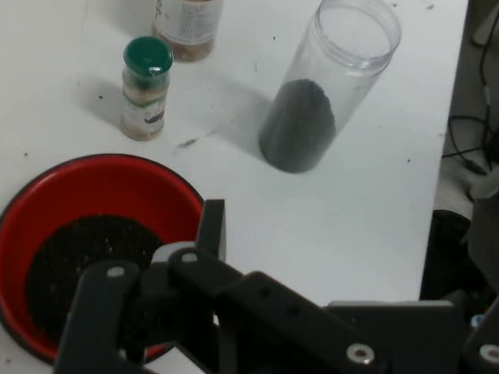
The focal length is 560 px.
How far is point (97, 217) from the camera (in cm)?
44.6
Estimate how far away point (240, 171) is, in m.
0.510
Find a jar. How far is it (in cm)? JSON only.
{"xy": [347, 46], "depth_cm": 38.6}
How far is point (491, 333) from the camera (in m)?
0.102
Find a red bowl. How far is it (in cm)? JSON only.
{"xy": [133, 187], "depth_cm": 44.0}
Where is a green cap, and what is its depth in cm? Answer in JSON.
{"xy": [147, 55], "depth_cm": 42.5}
